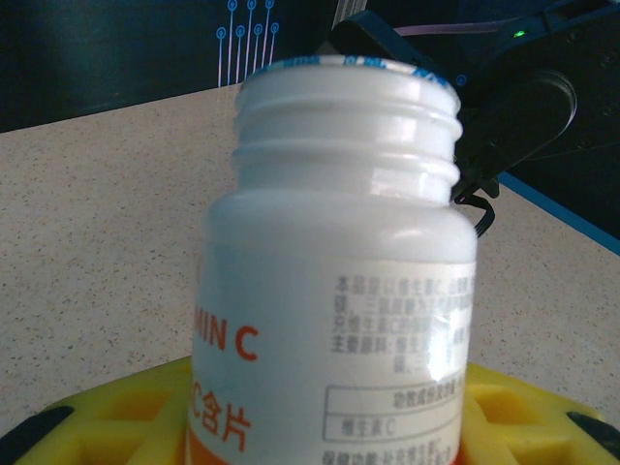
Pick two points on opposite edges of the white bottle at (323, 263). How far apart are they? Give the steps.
Real span: about 4.2 cm
Edge pixels: (202, 256), (474, 272)
Span in the image = sqrt((474 - 202)^2 + (272 - 256)^2) = 272 px
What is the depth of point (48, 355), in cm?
28.0
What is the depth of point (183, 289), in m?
0.34
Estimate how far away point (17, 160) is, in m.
0.41
